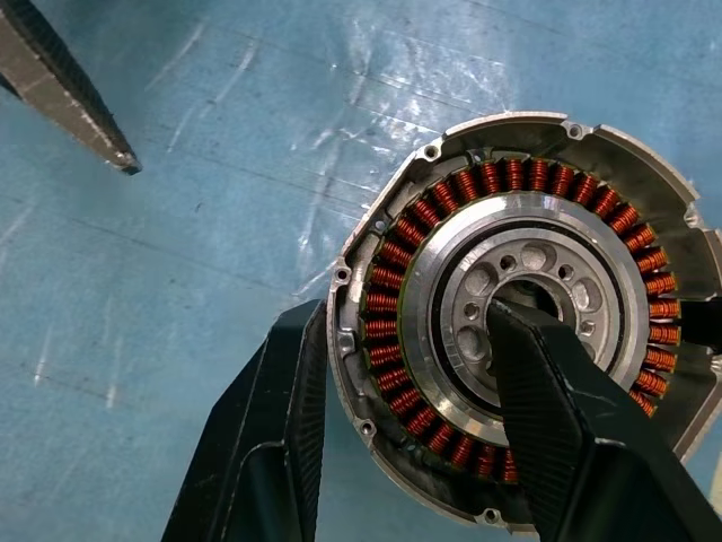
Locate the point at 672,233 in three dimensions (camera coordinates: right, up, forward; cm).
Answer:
(7.7, 1.0, 10.7)

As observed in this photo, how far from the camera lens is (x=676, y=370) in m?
0.11

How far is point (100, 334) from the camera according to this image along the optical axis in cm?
13.2

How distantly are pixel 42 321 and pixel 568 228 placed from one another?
0.15 m

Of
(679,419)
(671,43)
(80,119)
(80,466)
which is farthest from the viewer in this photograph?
(671,43)

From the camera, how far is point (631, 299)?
0.10 meters

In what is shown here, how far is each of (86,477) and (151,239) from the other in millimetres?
71

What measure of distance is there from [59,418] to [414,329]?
0.11 metres

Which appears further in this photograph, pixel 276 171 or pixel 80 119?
pixel 276 171

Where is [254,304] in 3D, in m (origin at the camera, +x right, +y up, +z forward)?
(-0.030, -0.009, 0.134)

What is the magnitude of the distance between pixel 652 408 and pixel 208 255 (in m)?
0.12

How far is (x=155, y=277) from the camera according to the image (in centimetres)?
13.4

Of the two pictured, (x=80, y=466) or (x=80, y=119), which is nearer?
(x=80, y=119)

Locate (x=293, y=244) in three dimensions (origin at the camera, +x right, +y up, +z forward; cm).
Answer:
(-1.9, 0.9, 13.6)

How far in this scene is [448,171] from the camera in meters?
0.11

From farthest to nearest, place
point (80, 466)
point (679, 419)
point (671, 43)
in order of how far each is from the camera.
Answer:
point (671, 43), point (80, 466), point (679, 419)

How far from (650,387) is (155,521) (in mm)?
137

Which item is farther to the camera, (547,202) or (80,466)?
(80,466)

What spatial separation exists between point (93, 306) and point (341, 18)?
4.73 inches

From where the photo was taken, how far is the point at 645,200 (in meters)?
0.11

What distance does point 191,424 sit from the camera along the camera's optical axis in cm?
13.0

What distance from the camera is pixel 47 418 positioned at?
12.9cm

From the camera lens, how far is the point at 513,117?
108 mm
